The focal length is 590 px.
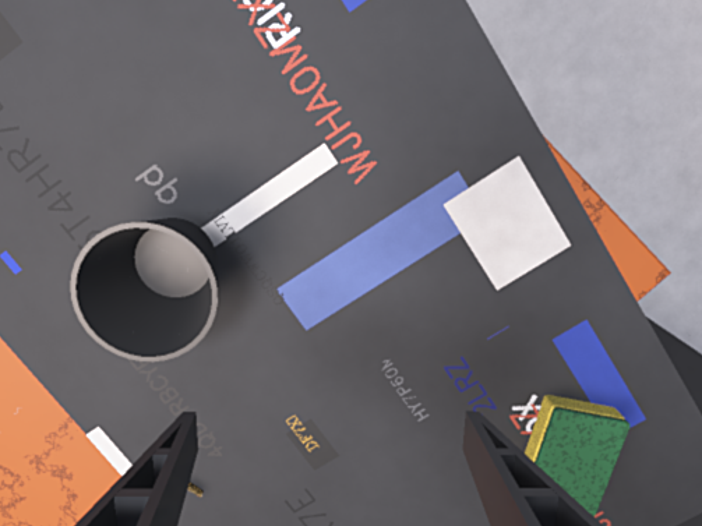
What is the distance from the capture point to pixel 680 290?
127.3 centimetres

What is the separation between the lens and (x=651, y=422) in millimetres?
467

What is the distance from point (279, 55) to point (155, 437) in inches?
11.76

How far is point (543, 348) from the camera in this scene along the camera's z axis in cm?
44.5

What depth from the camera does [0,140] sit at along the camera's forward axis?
383mm

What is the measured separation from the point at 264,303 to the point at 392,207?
0.115 meters

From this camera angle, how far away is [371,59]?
1.254 feet

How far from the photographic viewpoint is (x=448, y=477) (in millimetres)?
472

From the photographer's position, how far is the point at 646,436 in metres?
0.470

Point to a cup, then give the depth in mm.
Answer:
(147, 288), 410 mm

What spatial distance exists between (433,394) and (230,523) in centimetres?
19.7

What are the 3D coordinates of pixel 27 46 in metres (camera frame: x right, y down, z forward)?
(-0.209, -0.140, 0.368)

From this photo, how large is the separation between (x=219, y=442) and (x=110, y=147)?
0.236m

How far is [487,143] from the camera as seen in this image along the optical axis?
0.401 metres

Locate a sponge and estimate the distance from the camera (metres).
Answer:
[578, 445], 0.441 metres

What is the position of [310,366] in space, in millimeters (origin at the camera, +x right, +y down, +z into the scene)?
(-31, 77, 440)
